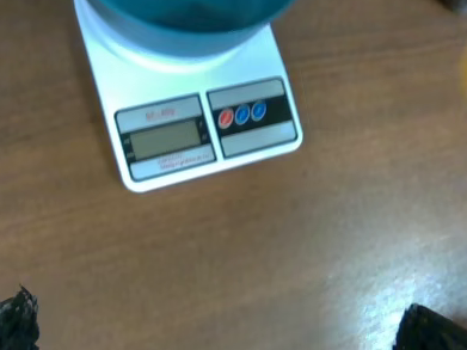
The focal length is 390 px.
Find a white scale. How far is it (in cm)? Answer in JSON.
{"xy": [201, 112], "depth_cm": 30.7}
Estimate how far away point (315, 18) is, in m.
0.373
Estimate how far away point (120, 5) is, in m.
0.287
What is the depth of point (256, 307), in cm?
31.0
